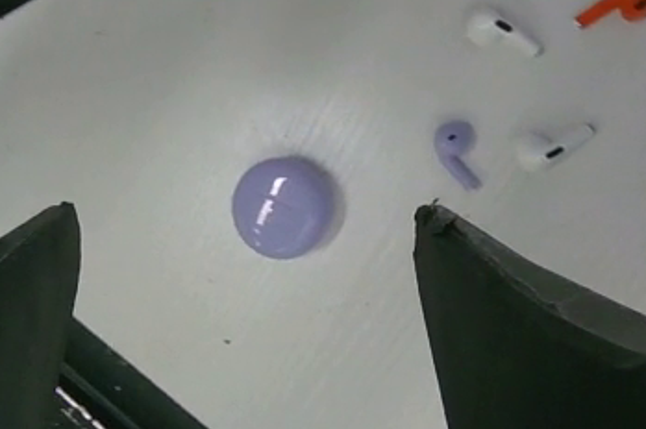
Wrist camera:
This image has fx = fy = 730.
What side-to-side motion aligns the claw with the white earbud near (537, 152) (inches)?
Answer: right 4.8
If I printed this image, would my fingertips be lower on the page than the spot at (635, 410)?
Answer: no
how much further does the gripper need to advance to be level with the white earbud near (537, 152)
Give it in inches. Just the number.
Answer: 4.2
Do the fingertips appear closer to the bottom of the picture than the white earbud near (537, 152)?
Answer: yes
